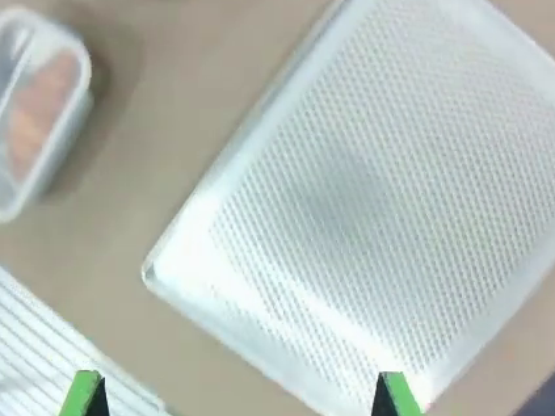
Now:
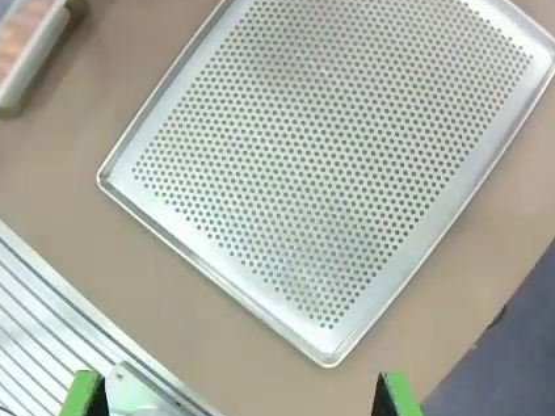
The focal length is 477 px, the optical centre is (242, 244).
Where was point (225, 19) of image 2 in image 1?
[274, 102]
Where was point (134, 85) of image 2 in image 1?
[174, 174]
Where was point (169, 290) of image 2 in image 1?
[222, 380]
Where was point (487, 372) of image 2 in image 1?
hidden
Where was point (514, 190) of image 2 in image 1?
out of view
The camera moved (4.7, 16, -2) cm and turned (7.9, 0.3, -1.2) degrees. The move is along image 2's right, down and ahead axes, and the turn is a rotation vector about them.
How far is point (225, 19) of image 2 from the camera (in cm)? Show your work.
Same point in image 1: (274, 102)
Lens distortion: too large to triangulate
Depth ≈ 44.5 cm
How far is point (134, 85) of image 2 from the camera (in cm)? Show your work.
Same point in image 1: (174, 174)
Lens distortion: too large to triangulate
Depth ≈ 47.0 cm
